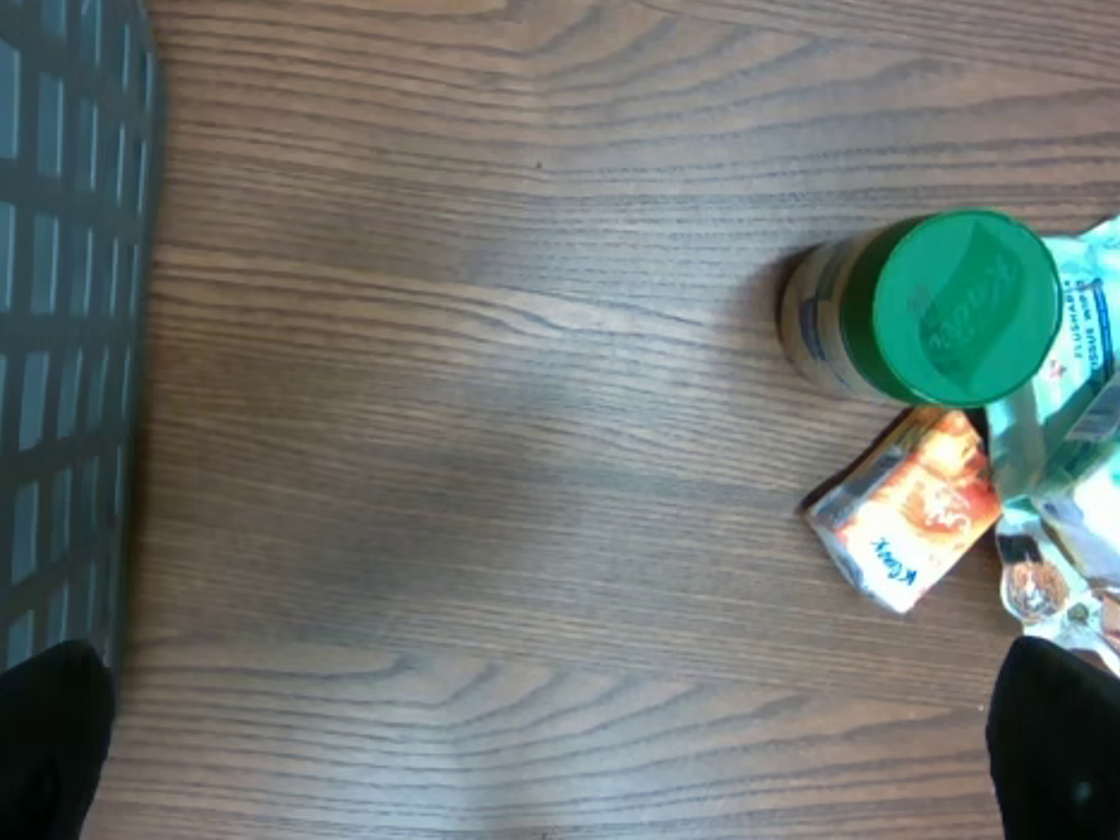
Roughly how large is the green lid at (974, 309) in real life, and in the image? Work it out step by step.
Physical size ≈ 6.9 cm
Edge pixels: (842, 309), (1061, 309)
Size in pixels = 1061 − 842 = 219 px
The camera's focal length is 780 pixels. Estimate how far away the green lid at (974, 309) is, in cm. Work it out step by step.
Depth = focal length × physical size / size in pixels = 780 × 6.9 / 219 = 24.6 cm
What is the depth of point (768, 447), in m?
0.34
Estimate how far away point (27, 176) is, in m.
0.20
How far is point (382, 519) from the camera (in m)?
0.34
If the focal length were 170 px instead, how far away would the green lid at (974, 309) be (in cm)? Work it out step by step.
Depth = focal length × physical size / size in pixels = 170 × 6.9 / 219 = 5.4 cm
